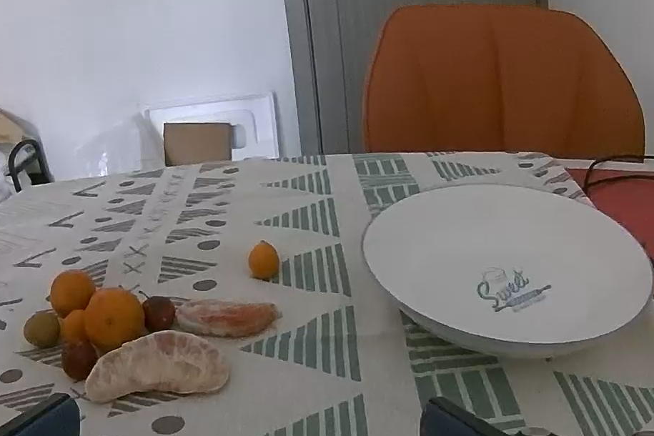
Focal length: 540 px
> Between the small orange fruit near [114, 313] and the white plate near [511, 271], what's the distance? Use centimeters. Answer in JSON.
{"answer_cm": 28.3}
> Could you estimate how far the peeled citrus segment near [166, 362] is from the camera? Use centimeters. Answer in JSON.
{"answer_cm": 31.8}
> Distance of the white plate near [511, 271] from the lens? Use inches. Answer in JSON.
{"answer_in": 14.2}
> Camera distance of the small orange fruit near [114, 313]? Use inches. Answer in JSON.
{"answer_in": 13.4}
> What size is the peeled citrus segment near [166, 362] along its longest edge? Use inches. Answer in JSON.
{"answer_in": 3.3}
